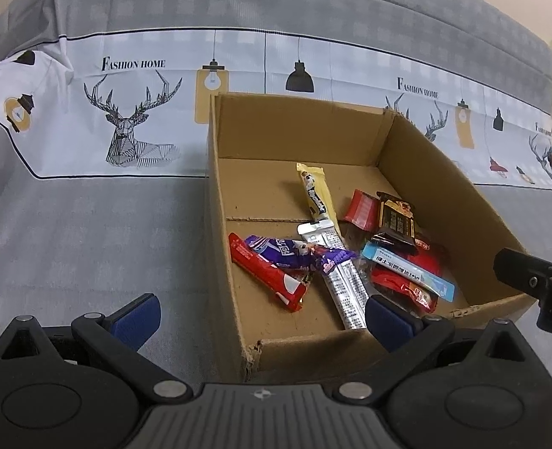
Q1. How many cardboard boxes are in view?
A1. There is one cardboard box.

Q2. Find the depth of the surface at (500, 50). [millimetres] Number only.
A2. 624

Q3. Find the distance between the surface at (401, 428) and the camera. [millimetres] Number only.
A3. 46

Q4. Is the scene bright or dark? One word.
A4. Bright

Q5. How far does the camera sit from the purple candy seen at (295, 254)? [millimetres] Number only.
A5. 283

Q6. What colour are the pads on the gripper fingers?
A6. The gripper pads are dark blue.

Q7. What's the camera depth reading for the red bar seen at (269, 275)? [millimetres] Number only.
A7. 278

